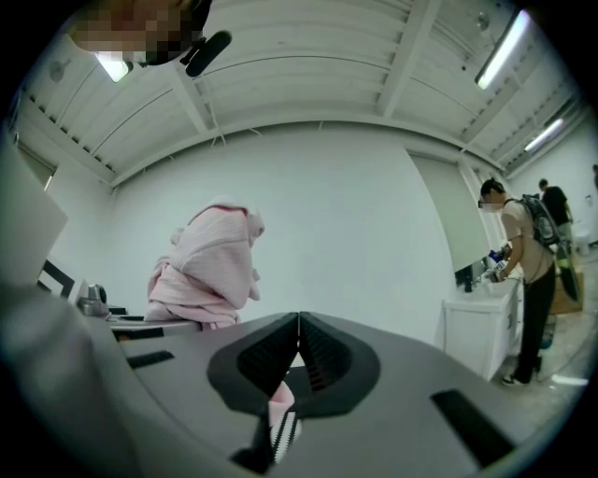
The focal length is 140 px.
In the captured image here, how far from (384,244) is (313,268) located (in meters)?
0.529

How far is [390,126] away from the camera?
123.6 cm

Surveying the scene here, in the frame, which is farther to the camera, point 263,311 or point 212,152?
point 212,152

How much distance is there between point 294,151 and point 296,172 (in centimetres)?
23.9

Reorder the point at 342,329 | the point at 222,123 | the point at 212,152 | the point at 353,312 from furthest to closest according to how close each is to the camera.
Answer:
the point at 212,152 → the point at 222,123 → the point at 353,312 → the point at 342,329

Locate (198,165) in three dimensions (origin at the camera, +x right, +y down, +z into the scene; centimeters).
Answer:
(-96.0, -71.5, 107.5)

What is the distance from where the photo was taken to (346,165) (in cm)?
105.6

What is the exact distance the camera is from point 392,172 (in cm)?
105.8

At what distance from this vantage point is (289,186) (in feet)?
3.281

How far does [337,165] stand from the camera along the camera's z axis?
1054 millimetres

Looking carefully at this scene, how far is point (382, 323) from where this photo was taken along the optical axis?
764mm

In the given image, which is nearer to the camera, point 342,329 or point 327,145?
point 342,329

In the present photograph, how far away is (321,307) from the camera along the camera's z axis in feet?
2.616

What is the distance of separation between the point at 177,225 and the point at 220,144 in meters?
0.892

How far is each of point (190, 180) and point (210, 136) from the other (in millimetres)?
467

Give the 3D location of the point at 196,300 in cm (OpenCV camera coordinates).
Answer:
(-10.5, 6.1, 11.9)

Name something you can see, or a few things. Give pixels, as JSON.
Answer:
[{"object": "cloth", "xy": [210, 267]}]

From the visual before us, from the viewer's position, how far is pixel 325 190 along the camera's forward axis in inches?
39.06
